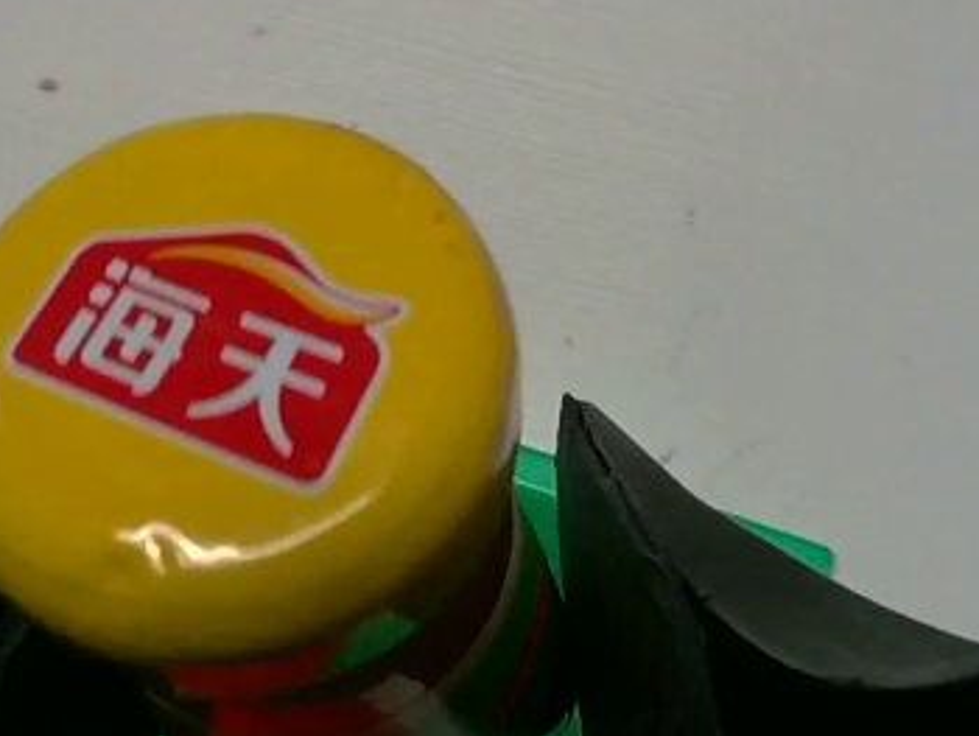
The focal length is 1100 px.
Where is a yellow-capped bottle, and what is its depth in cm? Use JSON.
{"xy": [222, 370], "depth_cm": 7.0}
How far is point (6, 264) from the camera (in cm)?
7.3
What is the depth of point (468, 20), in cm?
37.1
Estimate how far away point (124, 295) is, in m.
0.07
